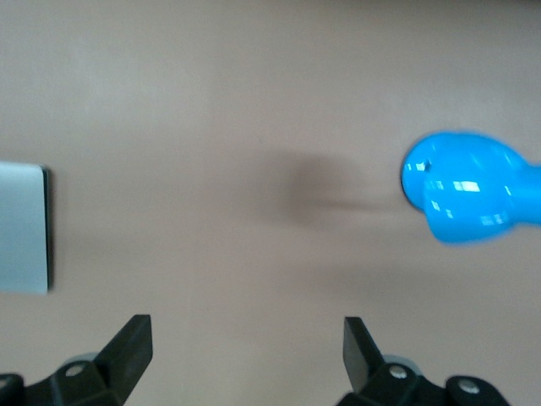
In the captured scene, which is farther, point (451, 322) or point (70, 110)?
point (451, 322)

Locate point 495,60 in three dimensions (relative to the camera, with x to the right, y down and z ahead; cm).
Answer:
(36.0, -23.2, 52.2)

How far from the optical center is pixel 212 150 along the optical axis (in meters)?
0.523

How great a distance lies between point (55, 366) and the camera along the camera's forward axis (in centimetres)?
57.4

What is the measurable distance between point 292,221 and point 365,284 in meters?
0.175

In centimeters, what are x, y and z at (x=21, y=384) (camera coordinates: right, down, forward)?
(-8.3, 5.9, 10.7)

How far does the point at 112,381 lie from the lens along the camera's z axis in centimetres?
11.4

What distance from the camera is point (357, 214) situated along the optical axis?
55.5 cm

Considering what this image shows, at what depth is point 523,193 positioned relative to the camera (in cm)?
27.1

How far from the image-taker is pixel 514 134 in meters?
0.545

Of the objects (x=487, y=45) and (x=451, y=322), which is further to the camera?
(x=451, y=322)

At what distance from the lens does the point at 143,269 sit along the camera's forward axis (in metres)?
0.550

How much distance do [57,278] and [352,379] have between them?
1.890ft

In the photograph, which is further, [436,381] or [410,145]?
[436,381]

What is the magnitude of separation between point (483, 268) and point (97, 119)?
702 mm

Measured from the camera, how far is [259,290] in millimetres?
569

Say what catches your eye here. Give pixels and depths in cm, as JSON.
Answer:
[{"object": "laptop", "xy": [22, 227], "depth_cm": 51.8}]

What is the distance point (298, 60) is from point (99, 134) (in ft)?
1.087
